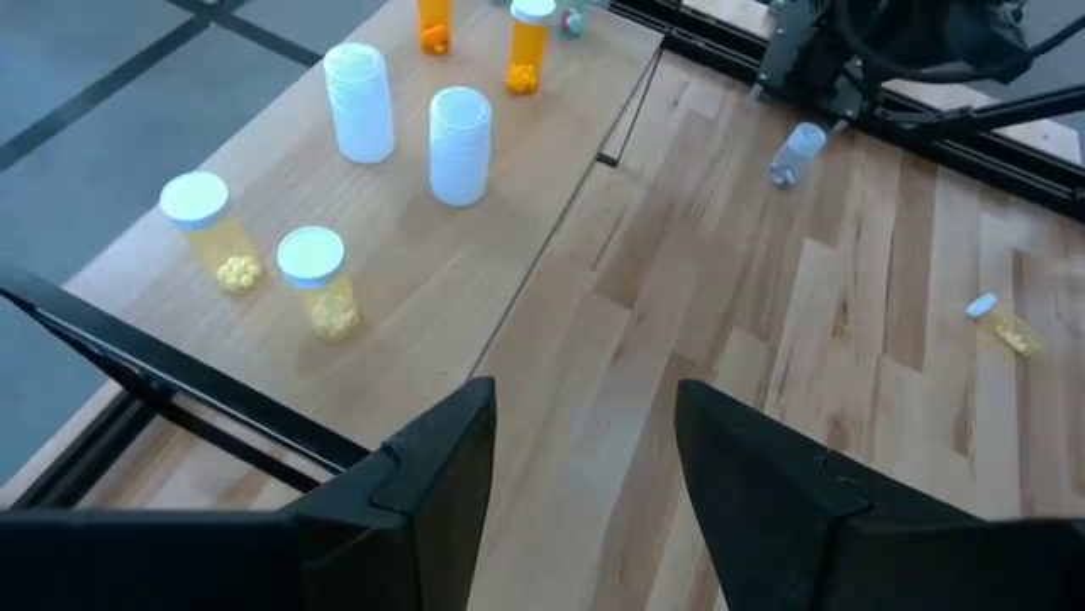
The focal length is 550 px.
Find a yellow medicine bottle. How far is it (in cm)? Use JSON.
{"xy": [194, 201], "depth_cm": 22.9}
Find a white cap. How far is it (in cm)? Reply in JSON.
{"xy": [311, 255], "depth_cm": 22.4}
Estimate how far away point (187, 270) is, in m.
0.28
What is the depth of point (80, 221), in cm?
136.9
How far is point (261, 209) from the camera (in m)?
0.30
